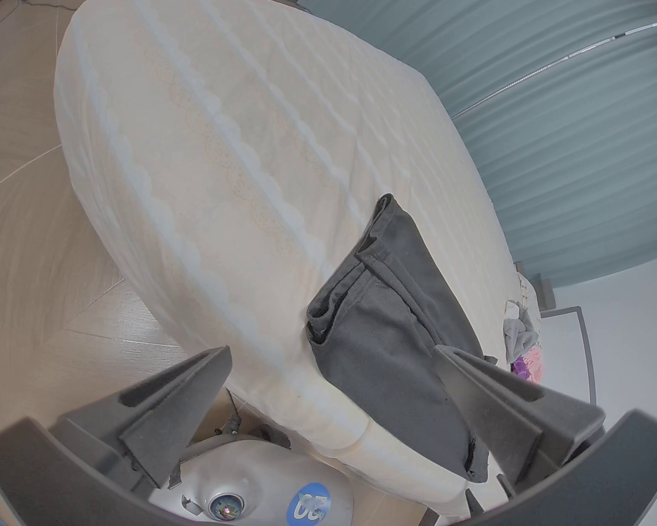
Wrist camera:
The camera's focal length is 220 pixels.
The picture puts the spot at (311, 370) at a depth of 157 mm.
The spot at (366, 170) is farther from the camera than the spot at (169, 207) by 133 mm.
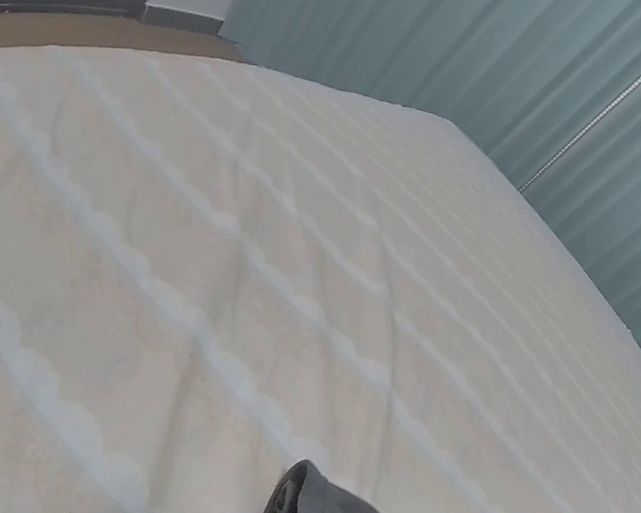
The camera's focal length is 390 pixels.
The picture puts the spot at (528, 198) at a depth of 1451 mm.
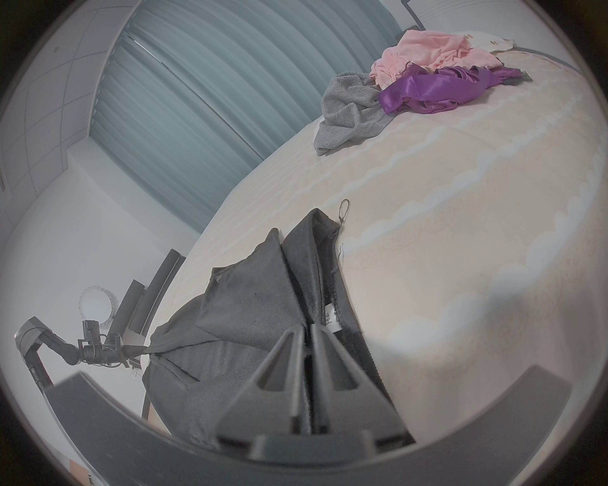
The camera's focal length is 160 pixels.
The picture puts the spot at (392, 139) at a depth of 180 mm.
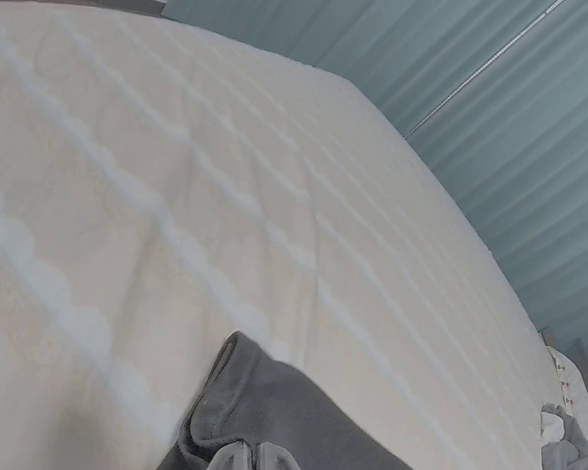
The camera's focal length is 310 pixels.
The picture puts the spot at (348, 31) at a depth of 1445 mm.
